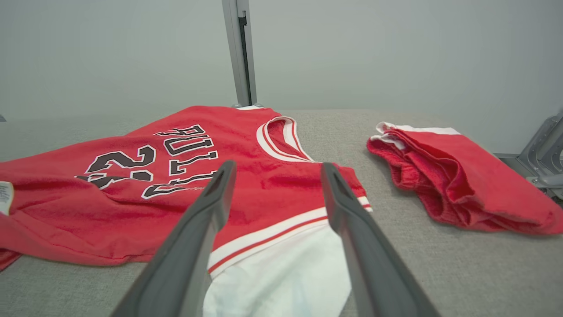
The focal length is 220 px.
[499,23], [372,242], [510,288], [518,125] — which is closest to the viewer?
[372,242]

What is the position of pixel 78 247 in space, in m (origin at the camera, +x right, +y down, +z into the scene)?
(-0.169, 0.078, 0.173)

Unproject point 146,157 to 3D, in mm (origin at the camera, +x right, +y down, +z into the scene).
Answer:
(-170, 4, 274)

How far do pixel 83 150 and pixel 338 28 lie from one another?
0.60 metres

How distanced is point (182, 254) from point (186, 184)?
19.3 cm

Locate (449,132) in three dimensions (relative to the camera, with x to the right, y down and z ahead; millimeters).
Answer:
(239, -31, 298)

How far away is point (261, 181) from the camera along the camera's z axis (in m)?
0.24

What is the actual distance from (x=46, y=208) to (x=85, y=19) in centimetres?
66.0

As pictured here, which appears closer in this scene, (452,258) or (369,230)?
(369,230)

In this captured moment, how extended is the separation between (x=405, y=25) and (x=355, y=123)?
1.256 feet

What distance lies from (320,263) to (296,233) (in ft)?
0.10

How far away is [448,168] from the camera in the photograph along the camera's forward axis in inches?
7.74

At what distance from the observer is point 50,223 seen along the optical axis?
0.18 m

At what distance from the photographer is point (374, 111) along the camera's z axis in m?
0.41

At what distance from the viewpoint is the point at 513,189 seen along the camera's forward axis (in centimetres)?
20.7

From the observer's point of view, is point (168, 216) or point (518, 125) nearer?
point (168, 216)

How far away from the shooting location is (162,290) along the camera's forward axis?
0.05 m

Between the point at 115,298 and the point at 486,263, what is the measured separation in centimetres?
30.7

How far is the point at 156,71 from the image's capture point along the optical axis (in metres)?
0.66

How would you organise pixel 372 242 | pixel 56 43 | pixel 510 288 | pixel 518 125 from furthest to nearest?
pixel 518 125 > pixel 56 43 > pixel 510 288 > pixel 372 242

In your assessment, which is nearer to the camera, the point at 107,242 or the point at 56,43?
the point at 107,242

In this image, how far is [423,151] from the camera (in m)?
0.21

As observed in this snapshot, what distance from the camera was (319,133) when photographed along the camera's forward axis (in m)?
0.34
